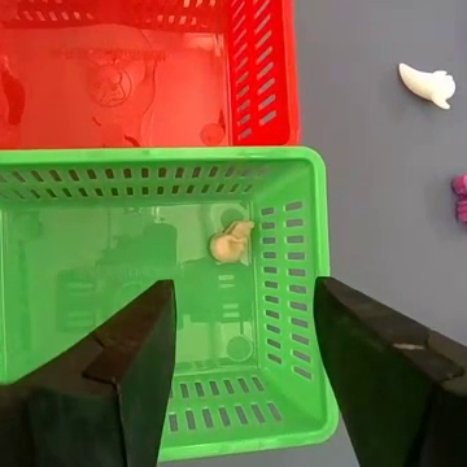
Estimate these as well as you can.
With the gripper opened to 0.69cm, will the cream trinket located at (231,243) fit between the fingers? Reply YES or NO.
NO
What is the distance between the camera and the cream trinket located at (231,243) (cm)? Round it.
Around 20cm.
